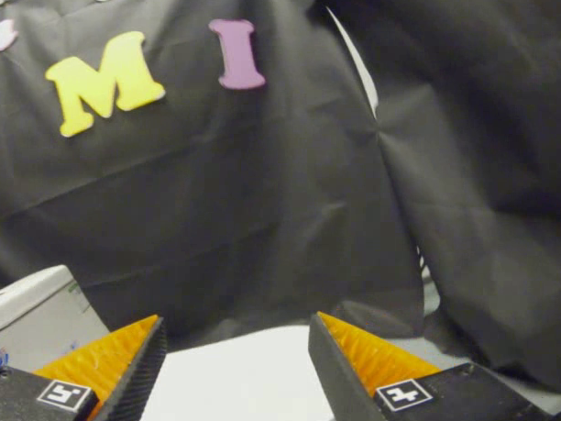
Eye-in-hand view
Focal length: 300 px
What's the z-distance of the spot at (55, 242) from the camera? The camera is separated from the spot at (55, 242) by 79.8 centimeters.
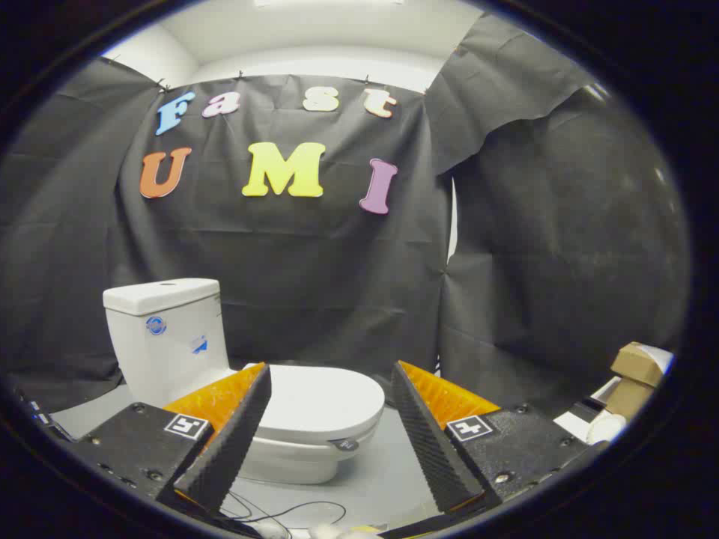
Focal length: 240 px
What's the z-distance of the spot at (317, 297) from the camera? The camera is separated from the spot at (317, 297) by 110.9 centimeters.
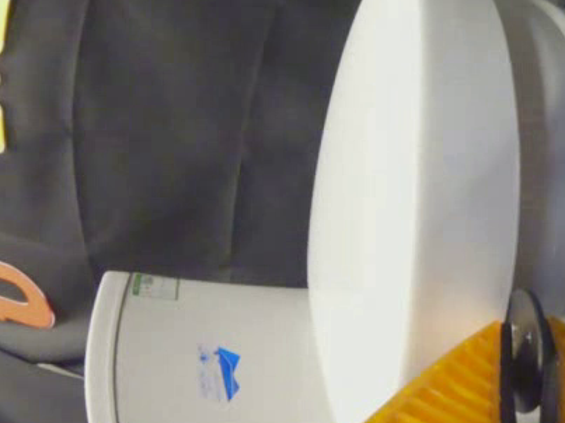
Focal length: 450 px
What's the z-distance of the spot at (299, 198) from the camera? The camera is separated from the spot at (299, 198) by 104.6 centimeters.
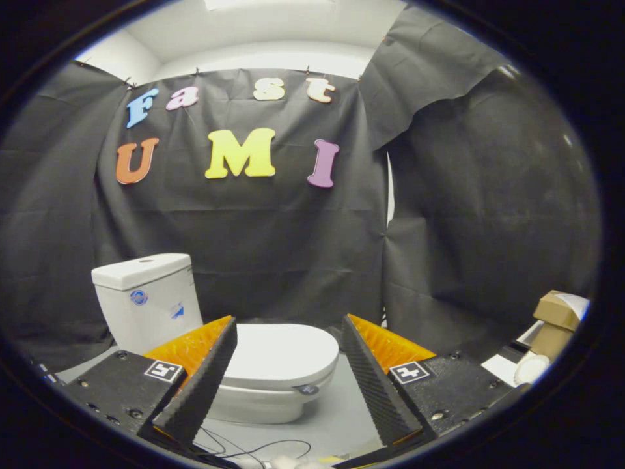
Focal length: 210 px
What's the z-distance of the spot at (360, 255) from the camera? The camera is separated from the spot at (360, 255) by 113.9 centimeters.
